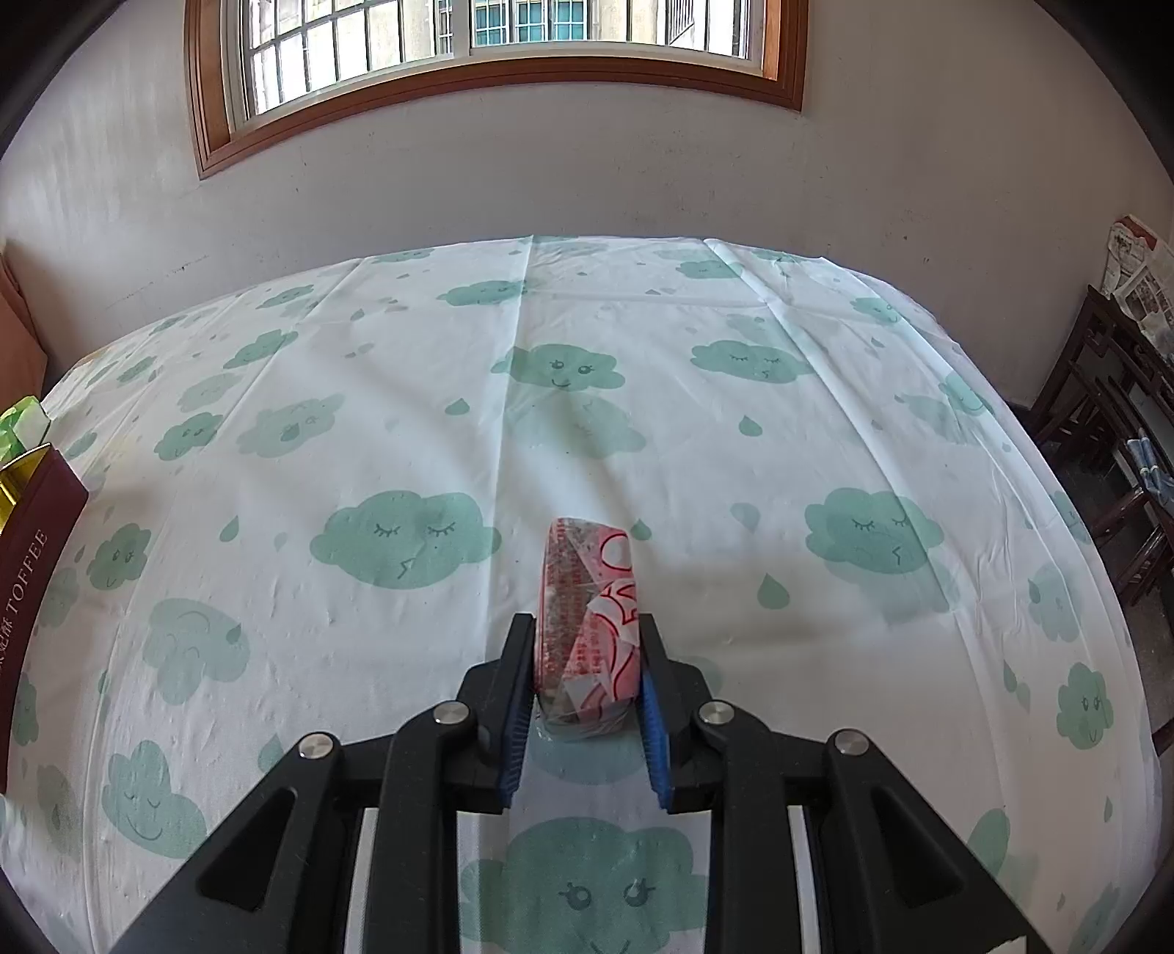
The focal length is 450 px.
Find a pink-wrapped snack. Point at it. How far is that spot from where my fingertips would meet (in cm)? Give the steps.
Where the fingertips would meet: at (581, 631), depth: about 12.9 cm
Pink-wrapped snack: at (588, 624), depth: about 9.9 cm
Ahead = object depth - fingertip depth = 9.9 - 12.9 = -3.0 cm
Right of the fingertips: about 0.1 cm
Down from the fingertips: about -1.0 cm
Distance = sqrt(ahead^2 + right^2 + down^2) = sqrt((-3.0)^2 + 0.1^2 + (-1.0)^2) = 3.2 cm
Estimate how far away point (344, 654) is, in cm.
12.3
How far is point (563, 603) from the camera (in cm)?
10.2
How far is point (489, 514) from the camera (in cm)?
16.0
